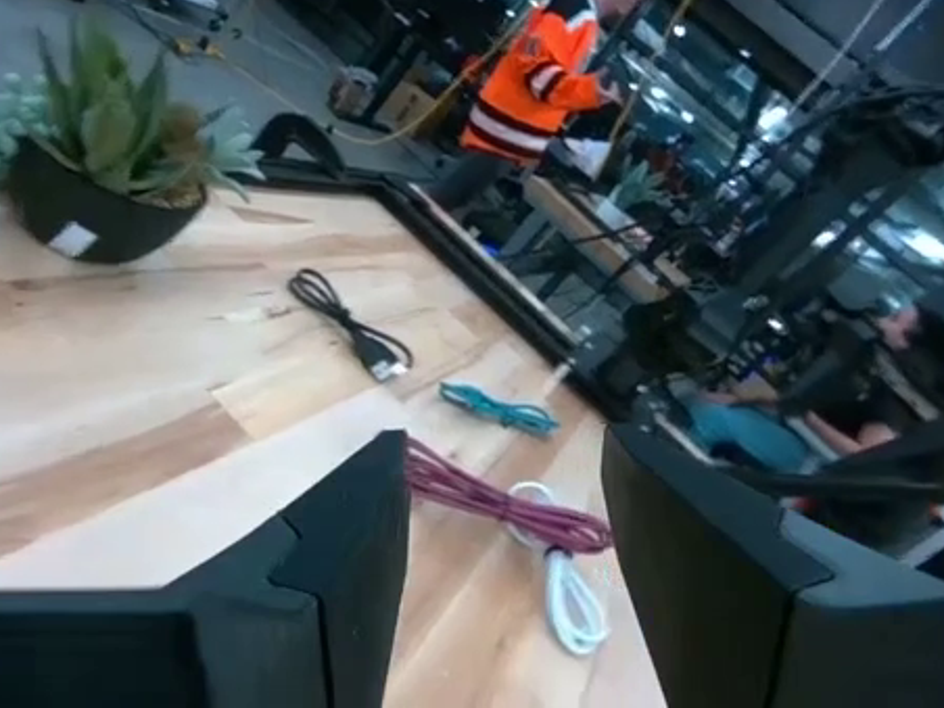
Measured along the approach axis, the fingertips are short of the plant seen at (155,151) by 25.3 cm.
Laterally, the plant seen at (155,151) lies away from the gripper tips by 15.6 cm to the left.
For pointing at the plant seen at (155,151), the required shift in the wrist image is up.
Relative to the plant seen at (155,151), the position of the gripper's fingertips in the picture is lower.
